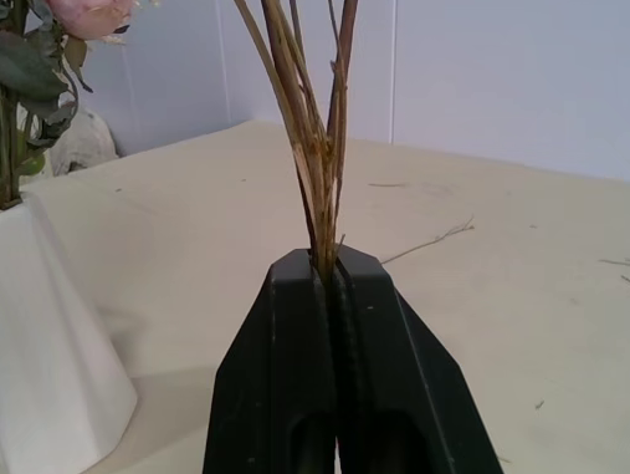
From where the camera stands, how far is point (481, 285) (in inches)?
15.25

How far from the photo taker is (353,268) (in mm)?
80

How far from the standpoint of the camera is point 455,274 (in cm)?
40.4

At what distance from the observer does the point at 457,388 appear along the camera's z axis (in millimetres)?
65

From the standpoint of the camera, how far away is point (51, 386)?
216mm

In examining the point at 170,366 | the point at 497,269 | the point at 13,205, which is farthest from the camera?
the point at 497,269

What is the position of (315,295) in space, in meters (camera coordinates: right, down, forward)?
(0.000, 0.009, 0.075)

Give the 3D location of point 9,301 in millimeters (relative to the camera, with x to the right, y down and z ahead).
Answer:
(-132, 28, 200)

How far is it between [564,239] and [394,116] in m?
0.35

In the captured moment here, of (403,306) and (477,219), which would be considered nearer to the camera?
(403,306)

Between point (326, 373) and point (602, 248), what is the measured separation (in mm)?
444

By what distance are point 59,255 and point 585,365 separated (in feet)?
1.00

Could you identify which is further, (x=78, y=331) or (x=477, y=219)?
(x=477, y=219)

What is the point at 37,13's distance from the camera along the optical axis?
181 mm

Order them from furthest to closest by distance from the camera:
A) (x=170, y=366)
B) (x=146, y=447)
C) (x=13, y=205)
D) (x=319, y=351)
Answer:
(x=170, y=366), (x=146, y=447), (x=13, y=205), (x=319, y=351)

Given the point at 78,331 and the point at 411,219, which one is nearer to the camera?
the point at 78,331

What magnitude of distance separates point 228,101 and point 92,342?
77.0 centimetres

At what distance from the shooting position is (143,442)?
257 millimetres

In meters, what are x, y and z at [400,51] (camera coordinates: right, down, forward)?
(0.119, -0.259, 0.693)

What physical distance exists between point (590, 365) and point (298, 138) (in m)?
0.30

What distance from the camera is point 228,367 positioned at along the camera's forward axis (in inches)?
2.60

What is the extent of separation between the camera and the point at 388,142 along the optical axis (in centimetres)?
76.0

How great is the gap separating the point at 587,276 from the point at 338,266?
0.37 m
